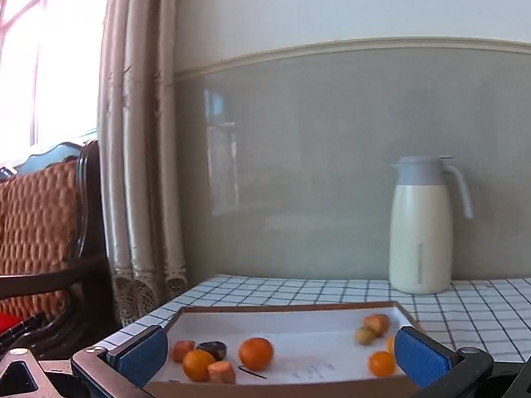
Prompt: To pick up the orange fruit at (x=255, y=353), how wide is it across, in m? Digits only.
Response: 0.042

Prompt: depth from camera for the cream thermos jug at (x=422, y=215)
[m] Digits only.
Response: 0.620

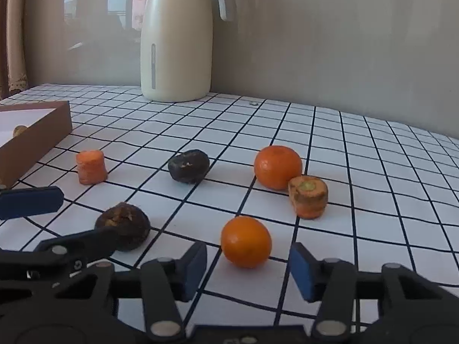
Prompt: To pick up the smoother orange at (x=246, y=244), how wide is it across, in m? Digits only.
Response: 0.031

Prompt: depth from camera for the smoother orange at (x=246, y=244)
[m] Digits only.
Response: 0.161

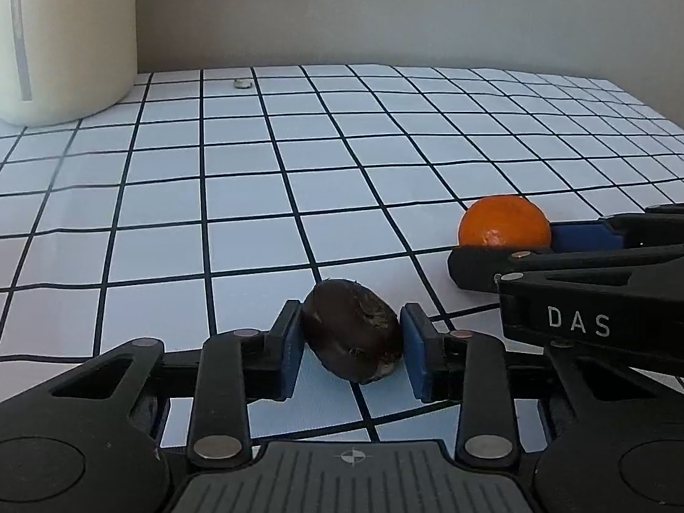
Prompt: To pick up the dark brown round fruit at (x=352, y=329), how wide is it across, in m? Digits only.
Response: 0.034

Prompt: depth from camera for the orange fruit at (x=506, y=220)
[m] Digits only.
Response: 0.191

